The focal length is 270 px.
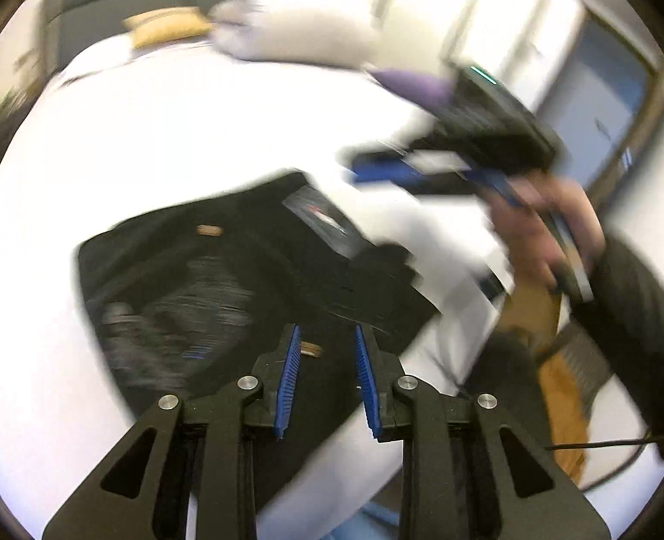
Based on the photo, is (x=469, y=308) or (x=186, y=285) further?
(x=469, y=308)

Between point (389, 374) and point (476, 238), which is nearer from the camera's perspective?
point (389, 374)

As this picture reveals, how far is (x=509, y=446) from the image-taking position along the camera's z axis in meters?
0.049

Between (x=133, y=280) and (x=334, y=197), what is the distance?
25.0 centimetres

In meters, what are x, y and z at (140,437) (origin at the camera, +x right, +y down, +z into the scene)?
(-0.051, 0.046, 0.047)

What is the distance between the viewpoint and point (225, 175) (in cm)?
30.9

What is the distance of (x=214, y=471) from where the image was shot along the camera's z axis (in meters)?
0.042

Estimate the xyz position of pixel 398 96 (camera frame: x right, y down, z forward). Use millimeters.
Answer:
(245, -628, 794)

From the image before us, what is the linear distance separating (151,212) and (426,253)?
12.58 inches

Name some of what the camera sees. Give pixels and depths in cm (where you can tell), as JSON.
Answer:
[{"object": "mustard cushion", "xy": [166, 27]}, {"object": "white bed", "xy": [183, 128], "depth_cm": 36.0}]

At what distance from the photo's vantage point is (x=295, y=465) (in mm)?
145

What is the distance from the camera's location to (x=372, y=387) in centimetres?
7.9

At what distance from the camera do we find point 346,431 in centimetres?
17.0

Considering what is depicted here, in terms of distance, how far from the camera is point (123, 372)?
0.139 meters

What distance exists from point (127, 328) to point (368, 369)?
0.607 ft

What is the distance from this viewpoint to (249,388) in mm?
74

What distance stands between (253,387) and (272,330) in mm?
122

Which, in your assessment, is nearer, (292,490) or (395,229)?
(292,490)
